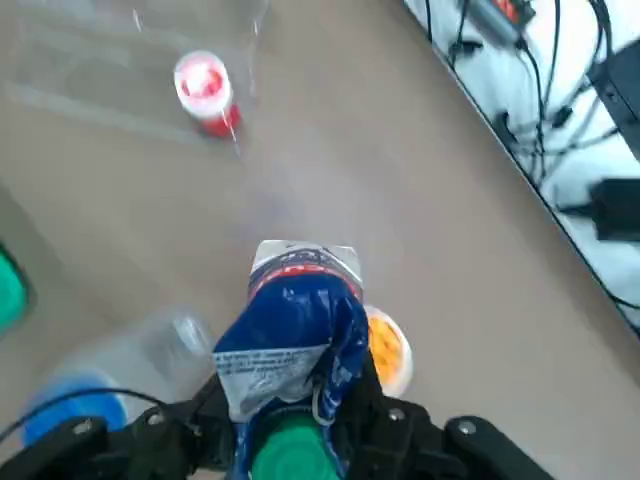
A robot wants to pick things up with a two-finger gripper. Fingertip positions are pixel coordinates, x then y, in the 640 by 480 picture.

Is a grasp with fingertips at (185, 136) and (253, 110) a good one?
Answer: No

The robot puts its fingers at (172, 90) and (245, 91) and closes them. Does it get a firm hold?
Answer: Yes

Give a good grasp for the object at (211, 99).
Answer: [[178, 112], [239, 77]]

